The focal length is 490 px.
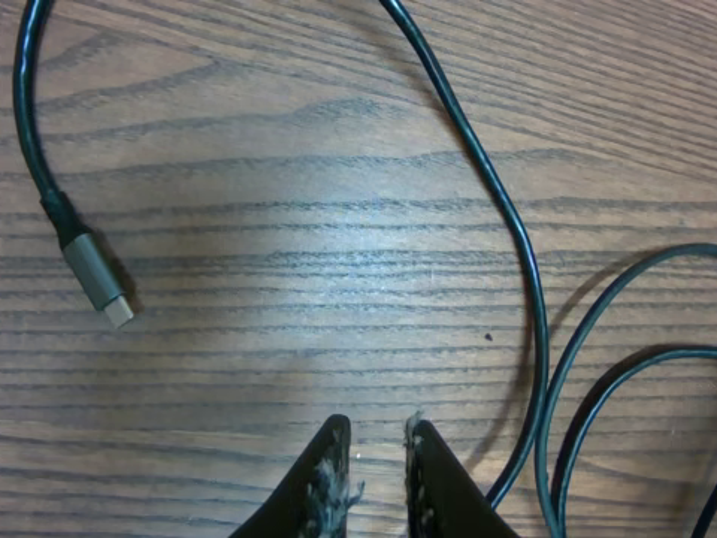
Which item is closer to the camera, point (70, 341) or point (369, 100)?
point (70, 341)

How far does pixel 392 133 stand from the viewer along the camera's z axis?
172mm

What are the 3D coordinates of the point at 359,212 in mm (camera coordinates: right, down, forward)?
(1, -19, 169)

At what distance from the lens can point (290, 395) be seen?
163mm

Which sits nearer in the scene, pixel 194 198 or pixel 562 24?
pixel 194 198

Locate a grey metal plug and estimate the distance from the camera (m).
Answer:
(102, 284), 0.143 m

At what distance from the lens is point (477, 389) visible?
177mm

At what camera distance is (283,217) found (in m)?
0.164

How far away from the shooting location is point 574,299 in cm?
18.6

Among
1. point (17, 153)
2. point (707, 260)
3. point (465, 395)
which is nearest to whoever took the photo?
point (17, 153)

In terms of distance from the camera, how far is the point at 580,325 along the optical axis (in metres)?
0.183

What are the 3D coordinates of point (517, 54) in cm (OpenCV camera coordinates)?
(6.1, -8.2, 18.3)

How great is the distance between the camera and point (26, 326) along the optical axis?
14.8 cm

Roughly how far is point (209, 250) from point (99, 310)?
1.41 inches

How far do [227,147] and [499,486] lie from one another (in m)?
0.155

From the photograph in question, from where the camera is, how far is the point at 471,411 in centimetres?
17.7

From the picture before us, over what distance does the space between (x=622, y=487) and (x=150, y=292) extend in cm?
19.4
